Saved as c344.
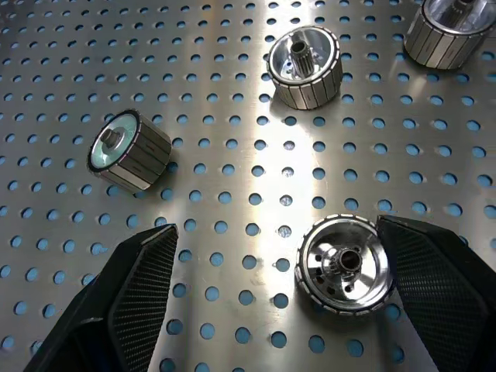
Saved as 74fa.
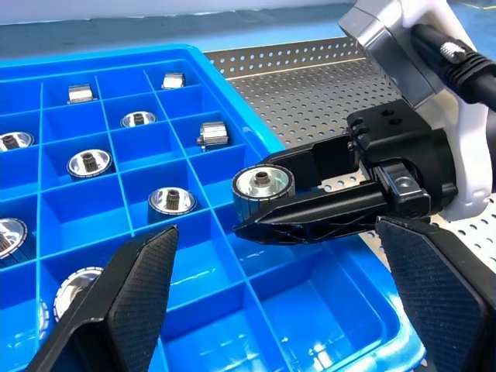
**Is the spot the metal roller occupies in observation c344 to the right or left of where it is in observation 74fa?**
Left

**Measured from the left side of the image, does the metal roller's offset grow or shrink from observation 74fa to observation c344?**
Shrink

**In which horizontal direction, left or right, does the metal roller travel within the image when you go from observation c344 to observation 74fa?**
Right

